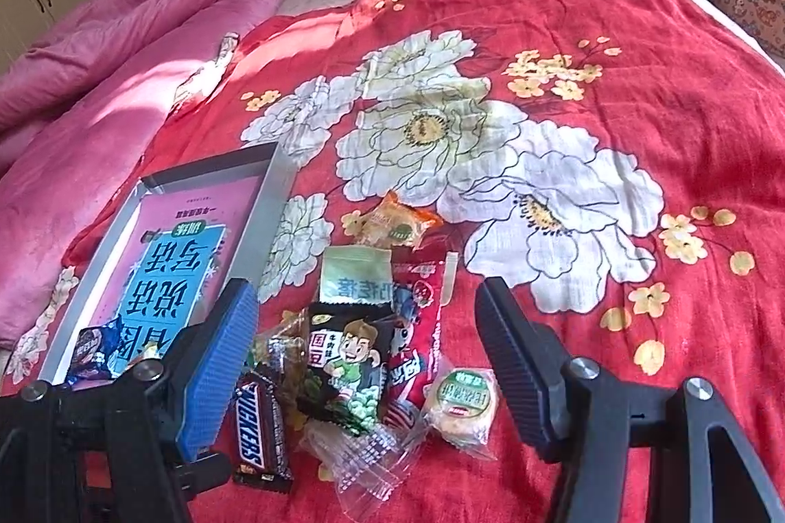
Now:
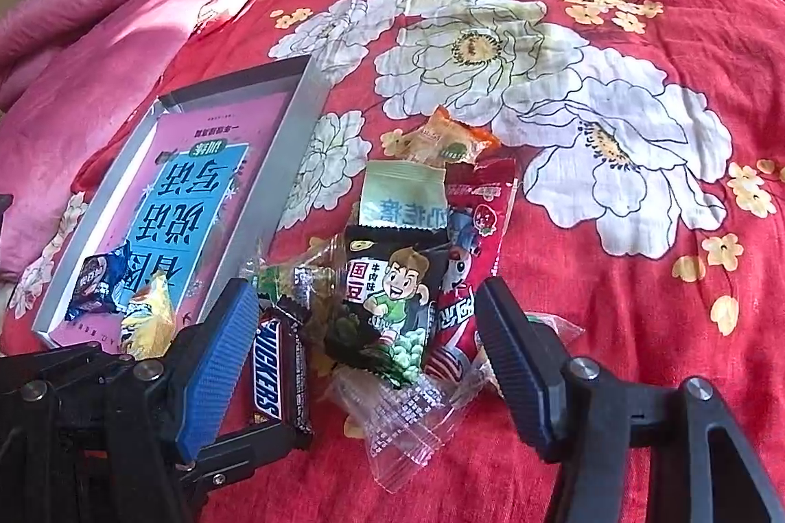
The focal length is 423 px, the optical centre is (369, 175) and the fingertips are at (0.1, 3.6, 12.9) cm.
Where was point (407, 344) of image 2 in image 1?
[363, 399]
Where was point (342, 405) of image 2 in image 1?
[313, 453]
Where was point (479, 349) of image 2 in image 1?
[425, 400]
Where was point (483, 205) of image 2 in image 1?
[420, 281]
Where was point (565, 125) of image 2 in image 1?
[502, 200]
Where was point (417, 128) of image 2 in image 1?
[371, 210]
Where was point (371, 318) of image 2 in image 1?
[330, 379]
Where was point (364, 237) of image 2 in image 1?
[324, 312]
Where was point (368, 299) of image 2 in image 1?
[327, 363]
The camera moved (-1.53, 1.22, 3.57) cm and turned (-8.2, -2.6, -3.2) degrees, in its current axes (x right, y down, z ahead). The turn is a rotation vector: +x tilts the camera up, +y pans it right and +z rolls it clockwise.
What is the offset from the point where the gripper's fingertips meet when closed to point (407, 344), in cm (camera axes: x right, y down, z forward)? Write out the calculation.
In image 1: (363, 399)
Lens distortion: too large to triangulate
Depth by eye ≈ 16.4 cm
Right of the camera ≈ 1.6 cm
Down from the camera ≈ 6.9 cm
From the fingertips = (right, down, depth) - fingertips = (1.6, 6.9, 16.4) - (0.1, 3.6, 12.9) = (1.5, 3.3, 3.5) cm
Is that point where the fingertips would close? no
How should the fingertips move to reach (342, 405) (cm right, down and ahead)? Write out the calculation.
In image 1: (313, 453)
Lens distortion: too large to triangulate
Depth by eye ≈ 17.1 cm
Right of the camera ≈ -1.2 cm
Down from the camera ≈ 10.4 cm
From the fingertips = (right, down, depth) - fingertips = (-1.2, 10.4, 17.1) - (0.1, 3.6, 12.9) = (-1.3, 6.8, 4.2) cm
Is that point where the fingertips would close? no
